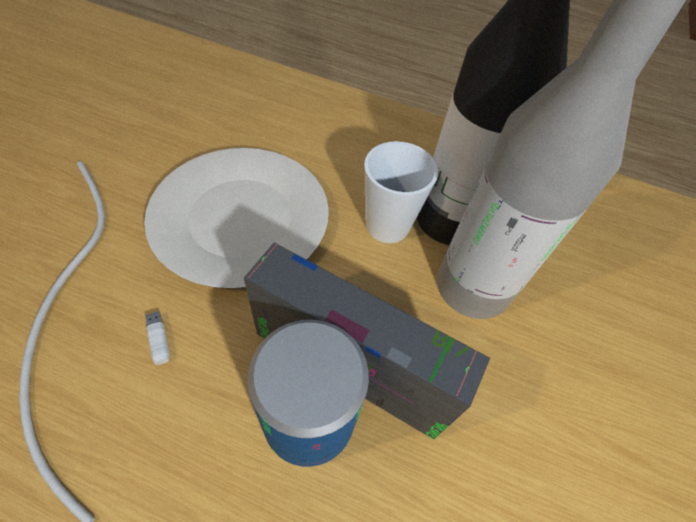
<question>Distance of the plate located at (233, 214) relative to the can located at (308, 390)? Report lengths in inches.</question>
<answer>10.1 in</answer>
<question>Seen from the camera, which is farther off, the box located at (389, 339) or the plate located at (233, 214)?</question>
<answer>The plate</answer>
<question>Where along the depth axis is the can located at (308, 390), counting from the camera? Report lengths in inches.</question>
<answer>10.3 in</answer>
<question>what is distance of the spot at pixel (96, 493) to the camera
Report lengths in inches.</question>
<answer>12.6 in</answer>
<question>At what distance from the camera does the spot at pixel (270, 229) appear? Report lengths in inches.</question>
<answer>18.0 in</answer>
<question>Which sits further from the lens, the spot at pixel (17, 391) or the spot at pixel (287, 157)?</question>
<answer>The spot at pixel (287, 157)</answer>
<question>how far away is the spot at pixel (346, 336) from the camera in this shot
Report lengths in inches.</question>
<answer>11.2 in</answer>
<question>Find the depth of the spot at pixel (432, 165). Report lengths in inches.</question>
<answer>16.2 in</answer>
